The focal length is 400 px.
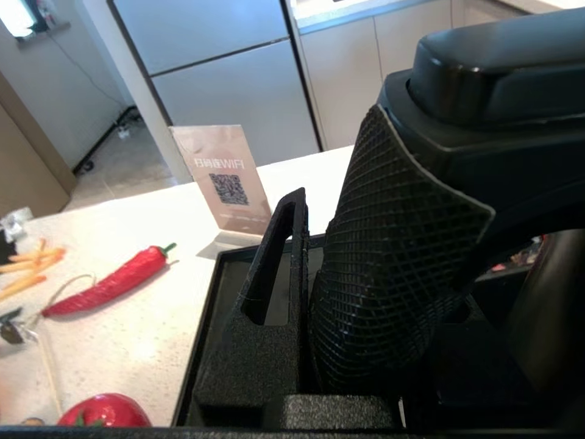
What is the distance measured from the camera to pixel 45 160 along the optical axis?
273.0 cm

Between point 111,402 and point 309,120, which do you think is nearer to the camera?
point 111,402

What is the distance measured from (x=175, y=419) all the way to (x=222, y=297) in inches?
5.42

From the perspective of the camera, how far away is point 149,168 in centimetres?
285.8

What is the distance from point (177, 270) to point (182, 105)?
4.933 feet

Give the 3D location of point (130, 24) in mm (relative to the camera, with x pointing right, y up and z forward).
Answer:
(-659, 797, 1642)

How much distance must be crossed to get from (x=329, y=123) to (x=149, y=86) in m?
0.835

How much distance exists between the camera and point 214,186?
48.5cm

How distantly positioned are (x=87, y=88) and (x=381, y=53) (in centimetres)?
290.1

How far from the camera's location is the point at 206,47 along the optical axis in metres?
1.679

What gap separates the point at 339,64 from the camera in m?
1.715

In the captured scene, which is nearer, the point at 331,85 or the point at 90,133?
the point at 331,85

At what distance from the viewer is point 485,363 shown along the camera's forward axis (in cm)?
7.5

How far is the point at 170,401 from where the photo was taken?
36.1 centimetres

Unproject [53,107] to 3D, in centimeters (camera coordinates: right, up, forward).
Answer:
(-182.2, 85.3, 308.5)

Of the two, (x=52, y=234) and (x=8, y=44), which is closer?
(x=52, y=234)

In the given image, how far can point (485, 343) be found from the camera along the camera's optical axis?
0.079 meters
